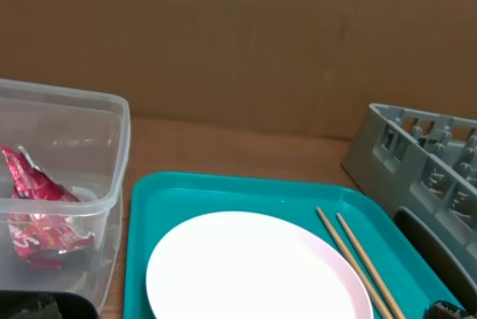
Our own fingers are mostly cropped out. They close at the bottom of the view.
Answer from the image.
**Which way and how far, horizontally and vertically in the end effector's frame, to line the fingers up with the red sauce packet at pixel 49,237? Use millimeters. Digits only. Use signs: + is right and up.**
-115, -56

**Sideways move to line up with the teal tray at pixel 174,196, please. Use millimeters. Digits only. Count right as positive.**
-77

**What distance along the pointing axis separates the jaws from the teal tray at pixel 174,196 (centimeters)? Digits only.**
30.1

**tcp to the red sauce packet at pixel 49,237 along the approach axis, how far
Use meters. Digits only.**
0.116

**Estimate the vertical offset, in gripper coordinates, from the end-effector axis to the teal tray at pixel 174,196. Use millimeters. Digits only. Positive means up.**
-128

